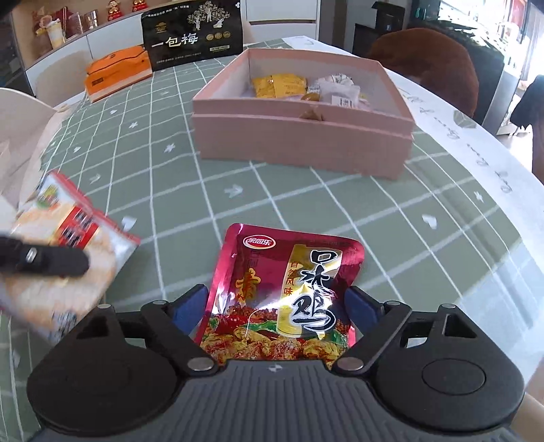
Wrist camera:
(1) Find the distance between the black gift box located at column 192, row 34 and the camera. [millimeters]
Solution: Looks like 440 mm.
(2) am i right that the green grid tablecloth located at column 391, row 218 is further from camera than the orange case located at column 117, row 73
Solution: No
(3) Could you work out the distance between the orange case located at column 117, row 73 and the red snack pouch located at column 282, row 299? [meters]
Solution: Roughly 0.566 m in a straight line.
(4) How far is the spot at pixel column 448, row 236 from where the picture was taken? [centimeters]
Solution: About 18.6 cm.
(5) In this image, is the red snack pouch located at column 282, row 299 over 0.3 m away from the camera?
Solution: No
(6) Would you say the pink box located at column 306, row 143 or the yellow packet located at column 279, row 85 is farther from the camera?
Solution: The yellow packet lies farther out.
